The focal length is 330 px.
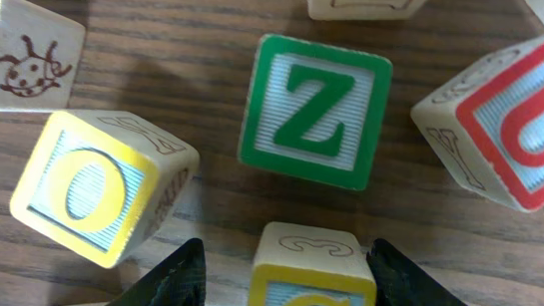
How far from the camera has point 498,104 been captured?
0.221 ft

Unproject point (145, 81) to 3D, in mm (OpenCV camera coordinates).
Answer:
(-40, -23, 104)

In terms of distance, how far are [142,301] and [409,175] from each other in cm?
8.0

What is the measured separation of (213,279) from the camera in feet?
0.36

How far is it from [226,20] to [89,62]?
4.7cm

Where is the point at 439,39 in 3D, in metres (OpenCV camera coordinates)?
(0.051, -0.034, 0.095)

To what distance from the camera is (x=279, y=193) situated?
0.342 feet

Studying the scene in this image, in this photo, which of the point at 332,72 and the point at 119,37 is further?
the point at 119,37

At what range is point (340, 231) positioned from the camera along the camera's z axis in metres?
0.10

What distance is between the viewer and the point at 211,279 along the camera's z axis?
0.11 meters

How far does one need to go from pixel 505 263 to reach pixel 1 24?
15.4 cm

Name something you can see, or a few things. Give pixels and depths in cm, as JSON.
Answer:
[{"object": "yellow block", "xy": [310, 262], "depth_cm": 7.7}]

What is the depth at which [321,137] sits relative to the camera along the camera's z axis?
0.07 meters

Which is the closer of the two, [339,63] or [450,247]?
[339,63]

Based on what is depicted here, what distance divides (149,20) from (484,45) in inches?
4.08

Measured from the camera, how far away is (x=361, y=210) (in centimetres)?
10.2

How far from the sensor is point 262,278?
0.07 meters
